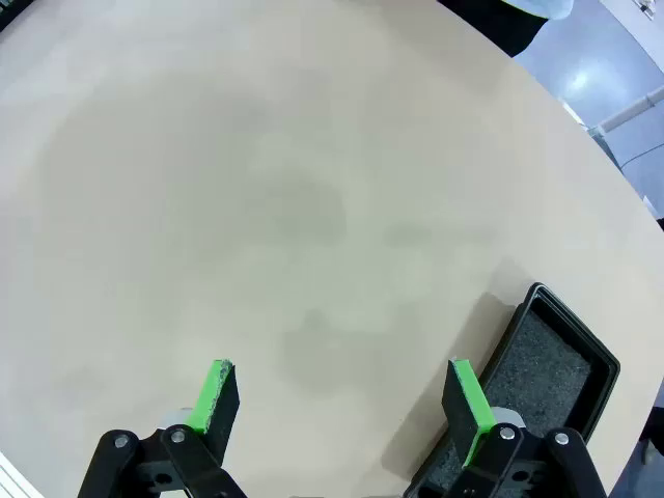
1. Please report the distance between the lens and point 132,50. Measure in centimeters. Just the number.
25.7
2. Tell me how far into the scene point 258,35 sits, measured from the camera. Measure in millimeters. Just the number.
276
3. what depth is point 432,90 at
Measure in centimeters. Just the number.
29.2
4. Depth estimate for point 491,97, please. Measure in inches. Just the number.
11.9
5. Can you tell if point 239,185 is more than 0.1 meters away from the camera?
Yes
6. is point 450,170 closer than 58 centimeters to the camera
Yes
